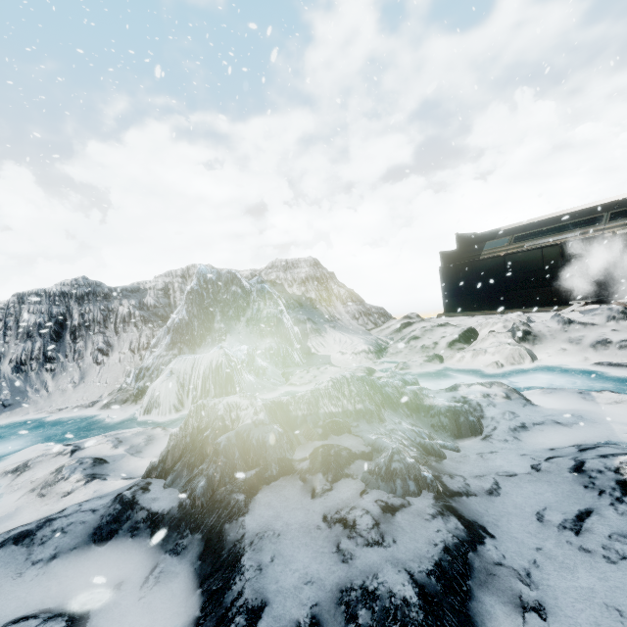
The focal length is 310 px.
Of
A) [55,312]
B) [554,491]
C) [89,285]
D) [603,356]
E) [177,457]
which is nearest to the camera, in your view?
[554,491]

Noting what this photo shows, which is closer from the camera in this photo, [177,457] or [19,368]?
[177,457]

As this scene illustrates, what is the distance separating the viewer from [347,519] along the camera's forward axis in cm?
286

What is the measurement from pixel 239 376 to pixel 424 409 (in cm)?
559

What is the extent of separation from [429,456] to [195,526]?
9.61 ft

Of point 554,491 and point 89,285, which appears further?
point 89,285

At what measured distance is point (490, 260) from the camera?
1582 cm

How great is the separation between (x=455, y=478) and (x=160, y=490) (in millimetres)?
3682

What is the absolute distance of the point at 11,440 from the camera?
852cm

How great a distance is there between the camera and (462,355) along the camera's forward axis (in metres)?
9.88

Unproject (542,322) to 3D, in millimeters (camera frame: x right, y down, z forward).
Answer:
(7605, 309, 10422)

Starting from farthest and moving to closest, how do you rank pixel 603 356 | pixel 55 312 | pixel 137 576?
pixel 55 312
pixel 603 356
pixel 137 576

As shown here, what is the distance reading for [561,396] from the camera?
6184 millimetres

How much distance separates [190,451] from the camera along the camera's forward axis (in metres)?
4.49

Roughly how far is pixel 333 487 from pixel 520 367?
25.7ft

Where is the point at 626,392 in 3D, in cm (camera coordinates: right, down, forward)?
(645, 162, 646)

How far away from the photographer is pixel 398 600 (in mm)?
2146

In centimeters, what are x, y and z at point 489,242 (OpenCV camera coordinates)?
(943, -381, 1681)

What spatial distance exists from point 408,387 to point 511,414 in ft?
5.65

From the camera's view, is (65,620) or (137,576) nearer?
(65,620)

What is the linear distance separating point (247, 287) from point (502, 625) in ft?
50.9

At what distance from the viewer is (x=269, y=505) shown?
3322 millimetres

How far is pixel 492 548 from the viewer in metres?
2.62
